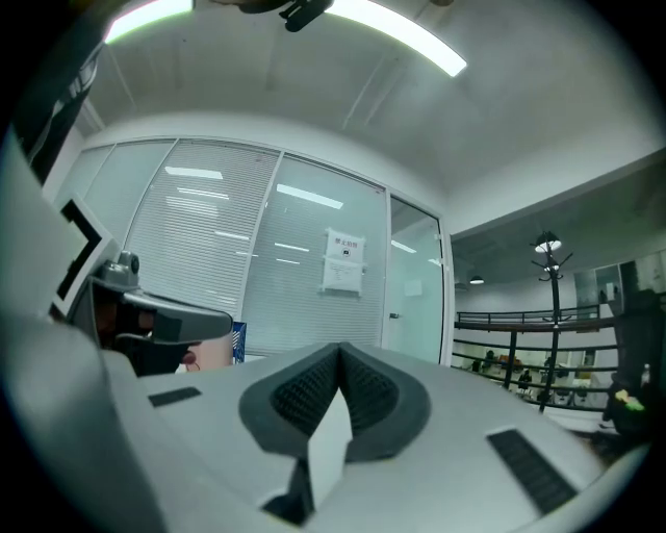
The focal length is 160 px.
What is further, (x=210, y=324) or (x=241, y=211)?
(x=241, y=211)

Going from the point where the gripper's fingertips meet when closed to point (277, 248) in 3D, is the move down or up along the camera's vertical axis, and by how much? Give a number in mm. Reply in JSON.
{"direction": "up", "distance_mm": 178}

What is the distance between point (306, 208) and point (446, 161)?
241.2 centimetres

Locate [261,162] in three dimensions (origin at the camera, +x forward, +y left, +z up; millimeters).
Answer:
(1130, 662, 886)

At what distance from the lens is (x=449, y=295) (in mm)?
1634

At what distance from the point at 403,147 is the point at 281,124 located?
1.665 m

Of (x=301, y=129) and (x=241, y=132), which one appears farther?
(x=301, y=129)

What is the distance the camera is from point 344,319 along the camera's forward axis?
3.796 ft

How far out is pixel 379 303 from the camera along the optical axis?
128.5cm

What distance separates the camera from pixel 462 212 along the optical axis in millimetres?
1711

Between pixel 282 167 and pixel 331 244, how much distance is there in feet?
2.685

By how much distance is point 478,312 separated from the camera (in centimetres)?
402.7

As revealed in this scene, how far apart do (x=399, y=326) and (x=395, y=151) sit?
2.174 metres

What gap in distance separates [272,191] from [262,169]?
242 mm

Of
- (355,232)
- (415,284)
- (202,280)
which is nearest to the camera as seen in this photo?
(202,280)

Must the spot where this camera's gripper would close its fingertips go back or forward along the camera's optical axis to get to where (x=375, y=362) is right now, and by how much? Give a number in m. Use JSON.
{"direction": "back", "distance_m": 0.028}

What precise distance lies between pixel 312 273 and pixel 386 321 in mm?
735

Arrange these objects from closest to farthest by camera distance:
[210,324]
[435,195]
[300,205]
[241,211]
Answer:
[210,324], [241,211], [300,205], [435,195]

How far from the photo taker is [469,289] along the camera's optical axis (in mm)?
4398

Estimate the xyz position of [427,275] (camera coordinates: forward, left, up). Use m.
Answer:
(1.636, -0.999, -0.108)

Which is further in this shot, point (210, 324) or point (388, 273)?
point (388, 273)

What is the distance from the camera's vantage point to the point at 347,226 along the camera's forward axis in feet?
4.283

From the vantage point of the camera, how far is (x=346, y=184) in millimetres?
1393

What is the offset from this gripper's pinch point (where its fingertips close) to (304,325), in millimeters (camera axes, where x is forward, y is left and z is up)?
(940, 233, -365)

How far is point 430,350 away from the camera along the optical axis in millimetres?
1487

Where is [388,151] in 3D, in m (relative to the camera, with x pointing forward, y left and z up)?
(1.728, -0.650, 1.489)

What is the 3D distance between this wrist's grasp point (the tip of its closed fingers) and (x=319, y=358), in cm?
2.1
